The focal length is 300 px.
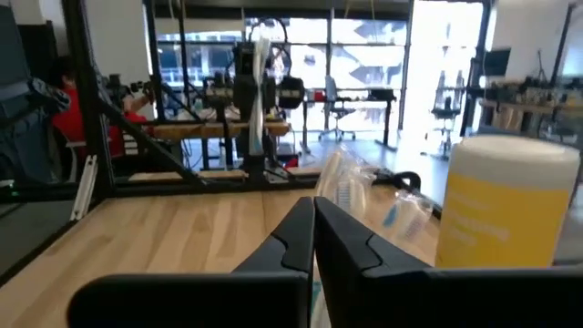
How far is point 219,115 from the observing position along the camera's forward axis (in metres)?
1.736

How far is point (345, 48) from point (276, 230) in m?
4.734

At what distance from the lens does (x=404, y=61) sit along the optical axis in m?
4.534

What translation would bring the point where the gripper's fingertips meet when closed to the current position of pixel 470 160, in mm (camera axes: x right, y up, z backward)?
(167, 19, -180)

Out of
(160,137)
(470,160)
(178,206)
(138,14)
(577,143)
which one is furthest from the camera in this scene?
(138,14)

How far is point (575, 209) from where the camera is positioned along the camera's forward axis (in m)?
2.482

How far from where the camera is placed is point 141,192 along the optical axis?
705 millimetres

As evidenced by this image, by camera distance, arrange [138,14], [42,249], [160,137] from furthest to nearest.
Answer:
[138,14], [160,137], [42,249]

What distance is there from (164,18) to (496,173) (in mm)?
3986

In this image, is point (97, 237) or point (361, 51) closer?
point (97, 237)

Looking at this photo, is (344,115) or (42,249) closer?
(42,249)

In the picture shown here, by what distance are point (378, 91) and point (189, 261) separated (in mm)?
4371

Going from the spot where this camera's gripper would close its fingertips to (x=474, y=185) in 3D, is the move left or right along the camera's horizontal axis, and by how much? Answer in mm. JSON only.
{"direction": "right", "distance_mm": 170}

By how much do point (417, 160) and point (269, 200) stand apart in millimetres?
3464

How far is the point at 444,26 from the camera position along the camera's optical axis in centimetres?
442.9

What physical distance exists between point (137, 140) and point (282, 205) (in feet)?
1.201

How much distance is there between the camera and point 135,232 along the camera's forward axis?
54.3 centimetres

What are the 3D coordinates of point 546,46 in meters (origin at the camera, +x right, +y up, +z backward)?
(3.145, 1.398, -3.605)

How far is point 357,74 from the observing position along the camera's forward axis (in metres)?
4.536

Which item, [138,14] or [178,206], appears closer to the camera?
[178,206]

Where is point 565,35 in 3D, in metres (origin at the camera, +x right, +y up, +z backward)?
(3.190, 1.446, -3.410)

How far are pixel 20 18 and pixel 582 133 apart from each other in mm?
5200

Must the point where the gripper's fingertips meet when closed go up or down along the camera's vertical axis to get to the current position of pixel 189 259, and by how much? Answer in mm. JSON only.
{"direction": "down", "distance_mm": 137}

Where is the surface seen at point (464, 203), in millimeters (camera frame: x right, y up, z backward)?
(177, -43, -299)

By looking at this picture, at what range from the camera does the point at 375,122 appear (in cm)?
457.2

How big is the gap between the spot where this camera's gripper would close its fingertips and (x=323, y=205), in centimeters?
1.3

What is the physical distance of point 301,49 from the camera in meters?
4.325
